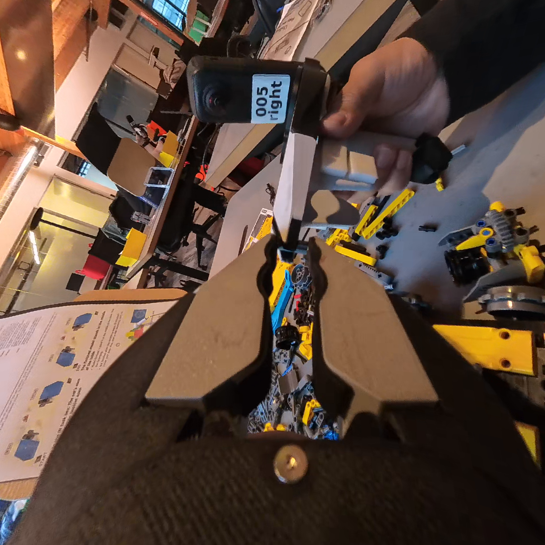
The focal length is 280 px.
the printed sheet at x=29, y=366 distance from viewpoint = 510mm.
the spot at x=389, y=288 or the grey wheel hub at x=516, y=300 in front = The grey wheel hub at x=516, y=300.
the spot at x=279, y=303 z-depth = 423mm.
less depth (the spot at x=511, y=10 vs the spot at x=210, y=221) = The spot at x=511, y=10.
